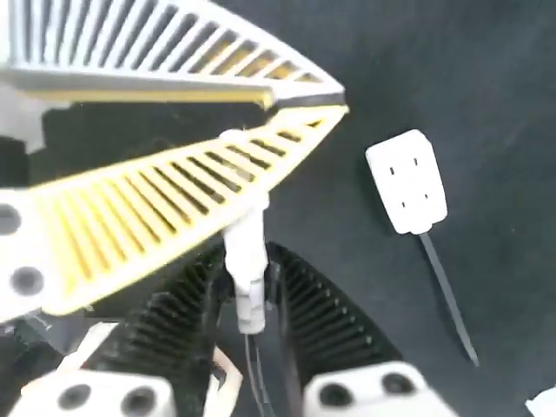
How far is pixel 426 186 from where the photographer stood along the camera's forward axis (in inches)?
8.06

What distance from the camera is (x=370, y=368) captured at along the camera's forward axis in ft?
0.26

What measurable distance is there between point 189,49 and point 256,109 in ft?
0.40

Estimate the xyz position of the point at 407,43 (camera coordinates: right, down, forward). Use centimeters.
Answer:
(6.4, -7.6, 19.0)

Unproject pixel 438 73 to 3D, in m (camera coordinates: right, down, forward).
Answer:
(0.082, -0.064, 0.196)

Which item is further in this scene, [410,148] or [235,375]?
[235,375]

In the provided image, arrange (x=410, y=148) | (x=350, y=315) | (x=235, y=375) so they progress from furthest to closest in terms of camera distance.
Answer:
(x=235, y=375) > (x=410, y=148) > (x=350, y=315)

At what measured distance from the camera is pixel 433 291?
0.25 m

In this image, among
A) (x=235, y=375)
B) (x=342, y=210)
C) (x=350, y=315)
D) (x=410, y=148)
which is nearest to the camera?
(x=350, y=315)

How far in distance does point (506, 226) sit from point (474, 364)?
4.30 inches

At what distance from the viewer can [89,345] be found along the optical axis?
10.18 inches

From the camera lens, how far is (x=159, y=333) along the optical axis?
0.09m

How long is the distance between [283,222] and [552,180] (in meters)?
0.15

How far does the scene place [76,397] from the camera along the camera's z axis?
2.85 inches

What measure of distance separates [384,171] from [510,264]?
4.35 inches

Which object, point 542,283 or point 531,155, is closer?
point 531,155

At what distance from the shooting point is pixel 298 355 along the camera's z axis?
87mm

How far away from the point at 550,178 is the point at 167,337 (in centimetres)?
22.3

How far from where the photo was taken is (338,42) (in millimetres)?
191

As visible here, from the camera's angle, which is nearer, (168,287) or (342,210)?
(168,287)

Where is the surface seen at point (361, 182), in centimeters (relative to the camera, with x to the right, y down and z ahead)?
(5.0, -1.1, 22.1)

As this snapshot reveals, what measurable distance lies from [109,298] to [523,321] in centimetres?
27.2

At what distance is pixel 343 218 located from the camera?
9.11 inches
